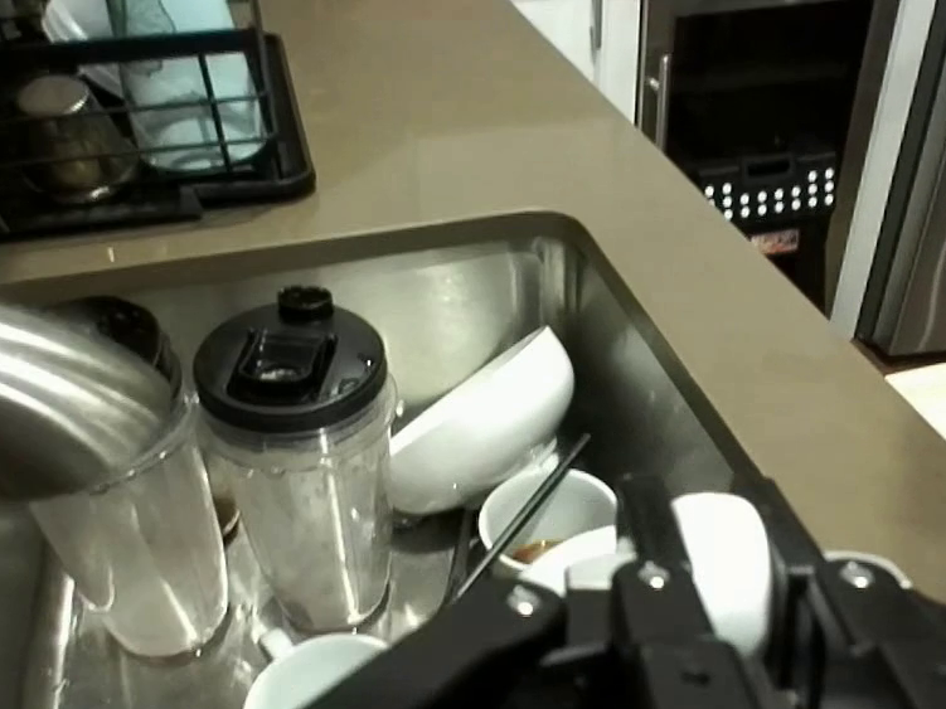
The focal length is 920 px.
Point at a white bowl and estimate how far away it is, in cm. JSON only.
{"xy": [467, 442], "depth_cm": 57.5}
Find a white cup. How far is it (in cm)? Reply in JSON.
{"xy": [306, 669], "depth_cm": 49.2}
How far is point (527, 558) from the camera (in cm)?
59.4
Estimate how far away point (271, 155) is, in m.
0.645
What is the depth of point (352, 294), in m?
0.629
